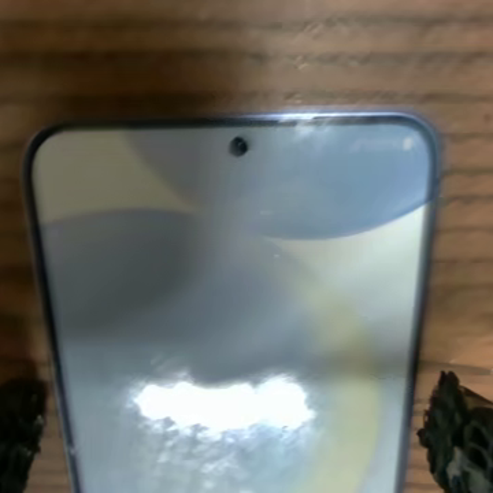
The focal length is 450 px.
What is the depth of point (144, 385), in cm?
9.6
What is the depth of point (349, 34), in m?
0.082
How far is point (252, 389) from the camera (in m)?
0.099
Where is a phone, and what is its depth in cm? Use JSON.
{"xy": [230, 230], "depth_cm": 9.0}
